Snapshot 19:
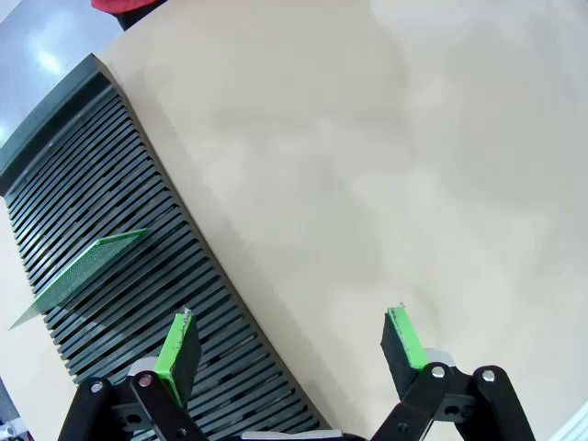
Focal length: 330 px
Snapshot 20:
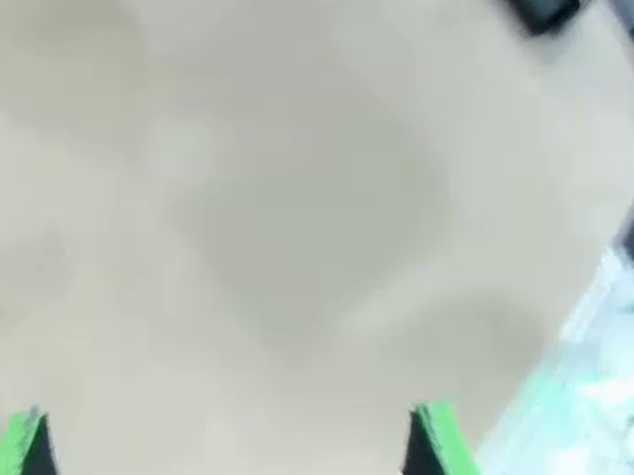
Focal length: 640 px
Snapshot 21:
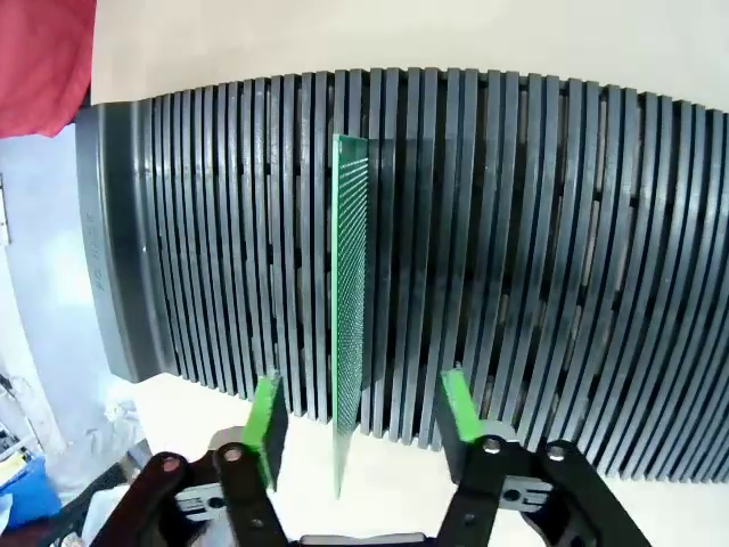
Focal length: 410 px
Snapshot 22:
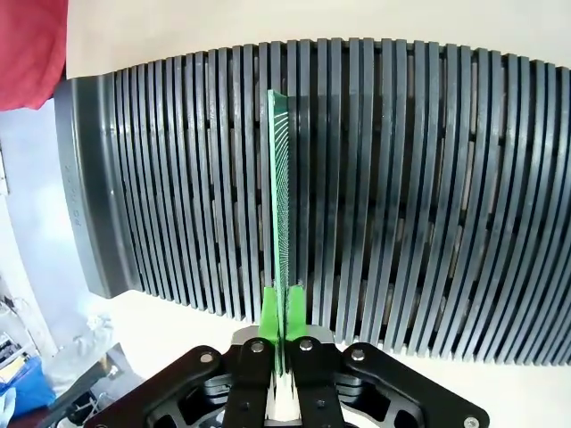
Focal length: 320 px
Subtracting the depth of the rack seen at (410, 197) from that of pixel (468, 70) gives -3.1 centimetres.
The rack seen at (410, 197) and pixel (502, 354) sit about 12.5 centimetres from each other.
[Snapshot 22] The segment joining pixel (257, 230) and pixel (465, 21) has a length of 17.2 centimetres.
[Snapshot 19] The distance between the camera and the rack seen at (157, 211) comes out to 24.2 centimetres.
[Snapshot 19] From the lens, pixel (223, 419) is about 21.5 centimetres away.
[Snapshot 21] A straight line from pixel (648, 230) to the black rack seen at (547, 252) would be 4.5 centimetres long.
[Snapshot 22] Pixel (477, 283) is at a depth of 15.6 centimetres.
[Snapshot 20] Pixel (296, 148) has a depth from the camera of 44.1 centimetres.
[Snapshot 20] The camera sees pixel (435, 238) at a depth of 49.0 centimetres.
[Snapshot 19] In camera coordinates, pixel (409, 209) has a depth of 24.4 centimetres.
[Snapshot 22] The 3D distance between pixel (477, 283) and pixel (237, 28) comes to 20.9 centimetres.
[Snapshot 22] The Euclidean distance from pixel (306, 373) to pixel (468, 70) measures 14.7 centimetres.
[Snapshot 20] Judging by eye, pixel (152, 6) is 40.9 centimetres from the camera.
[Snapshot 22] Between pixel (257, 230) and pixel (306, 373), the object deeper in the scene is pixel (257, 230).
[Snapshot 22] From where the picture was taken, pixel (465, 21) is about 13.1 centimetres away.
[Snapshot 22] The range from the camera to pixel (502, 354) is 16.2 centimetres.
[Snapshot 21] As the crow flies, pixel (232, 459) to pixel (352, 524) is 21.9 centimetres.
